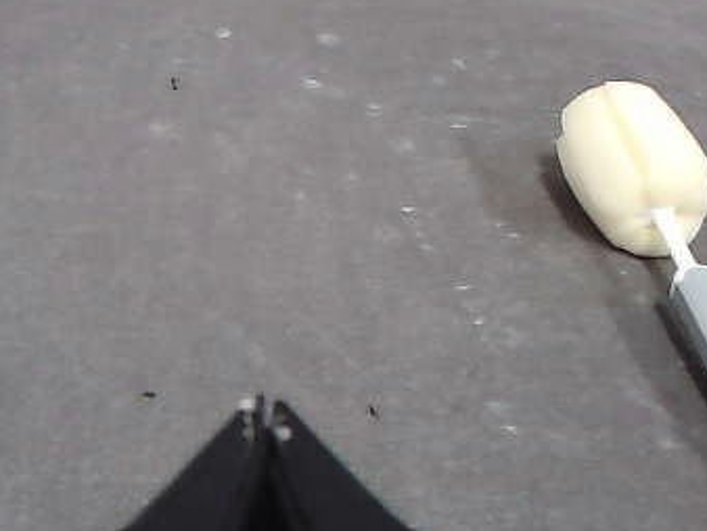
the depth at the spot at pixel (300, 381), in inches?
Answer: 12.4
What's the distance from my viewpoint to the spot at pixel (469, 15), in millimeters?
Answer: 643
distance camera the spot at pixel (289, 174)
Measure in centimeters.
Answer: 43.0
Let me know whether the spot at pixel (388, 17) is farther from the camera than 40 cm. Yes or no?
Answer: Yes
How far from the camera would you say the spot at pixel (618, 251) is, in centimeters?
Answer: 41.3
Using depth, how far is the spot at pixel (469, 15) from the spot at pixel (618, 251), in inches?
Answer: 11.2
